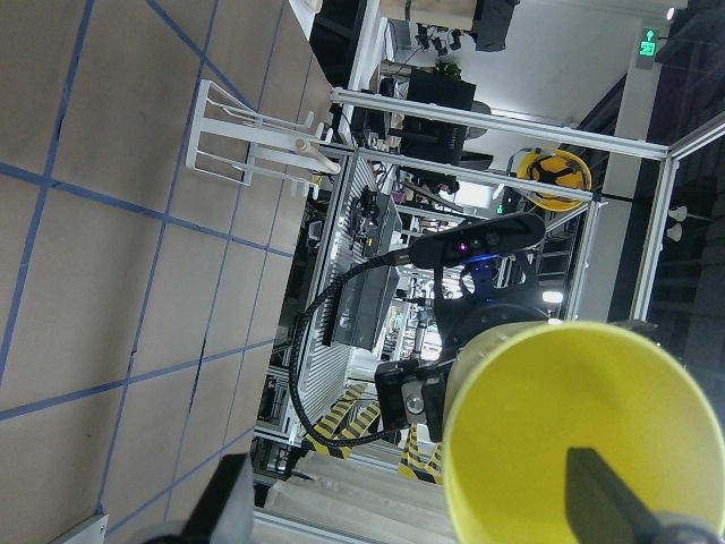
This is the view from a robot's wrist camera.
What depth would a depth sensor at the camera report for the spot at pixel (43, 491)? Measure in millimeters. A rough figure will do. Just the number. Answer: 620
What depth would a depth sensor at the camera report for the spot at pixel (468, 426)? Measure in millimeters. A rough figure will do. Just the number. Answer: 223
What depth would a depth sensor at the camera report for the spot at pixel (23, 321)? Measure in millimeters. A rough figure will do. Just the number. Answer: 530
